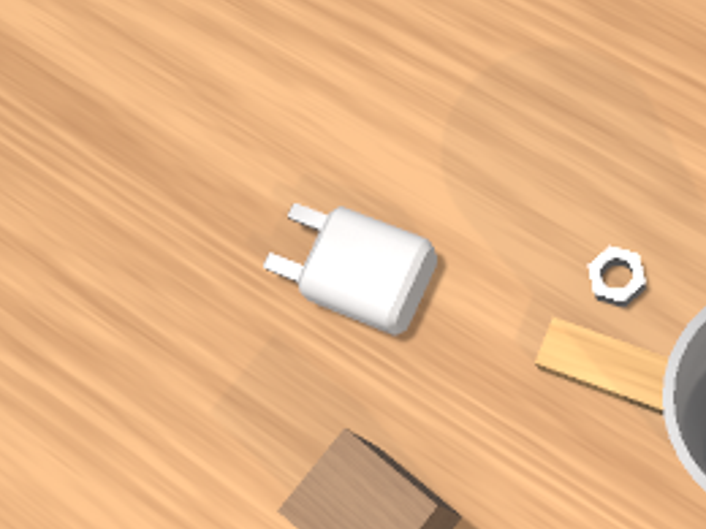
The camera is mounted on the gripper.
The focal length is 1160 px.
[request] Camera-to-charger located at 359,267 range? Round it.
[reply] 0.43 m from the camera.
[request] The block located at 370,514 — depth? Round it.
[reply] Roughly 0.38 m from the viewpoint.
[request] is the nut located at 609,261 closer than 0.6 m to the camera
[reply] Yes
[request] How far is the surface at 82,23 from me, looking through this camera? Round it.
[reply] The surface at 82,23 sits about 0.53 m away.
[request] From the camera, how far is the surface at 460,505? Round it.
[reply] Around 0.42 m.
[request] Can you tell if the surface at 481,329 is closer to the camera than the surface at 93,9?
[reply] Yes
[request] What's the range from the camera to the surface at 169,267? Round it.
[reply] 0.48 m or so.
[request] What is the direct line distance between the charger located at 359,267 and the nut located at 609,261? Round it.
[reply] I'd say 0.09 m.
